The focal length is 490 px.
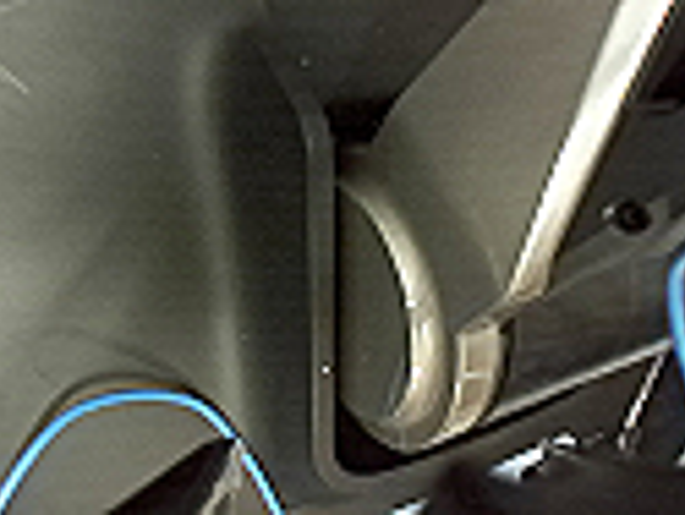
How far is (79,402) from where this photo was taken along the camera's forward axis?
0.617 ft

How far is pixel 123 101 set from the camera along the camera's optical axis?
0.585ft

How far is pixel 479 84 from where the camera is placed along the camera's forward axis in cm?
14.4

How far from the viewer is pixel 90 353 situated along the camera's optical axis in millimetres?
187

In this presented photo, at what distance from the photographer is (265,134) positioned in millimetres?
188

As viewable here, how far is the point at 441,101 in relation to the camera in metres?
0.154

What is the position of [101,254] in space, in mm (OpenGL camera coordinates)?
(-94, 1, -183)

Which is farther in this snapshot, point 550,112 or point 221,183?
point 221,183

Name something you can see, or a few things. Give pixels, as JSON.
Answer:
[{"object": "blue cable", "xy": [134, 397]}]

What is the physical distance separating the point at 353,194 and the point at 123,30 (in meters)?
0.104

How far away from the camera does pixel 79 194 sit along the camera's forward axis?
17.6cm

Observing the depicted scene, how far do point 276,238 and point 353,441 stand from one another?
12.7cm

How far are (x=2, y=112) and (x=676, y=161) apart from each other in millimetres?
200

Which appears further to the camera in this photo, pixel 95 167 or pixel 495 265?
pixel 95 167

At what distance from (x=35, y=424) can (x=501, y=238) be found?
184 mm

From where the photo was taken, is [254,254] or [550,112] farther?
[254,254]

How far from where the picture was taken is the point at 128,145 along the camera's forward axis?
0.596 feet

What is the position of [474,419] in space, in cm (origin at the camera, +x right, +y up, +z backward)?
(4.7, -5.9, -18.2)
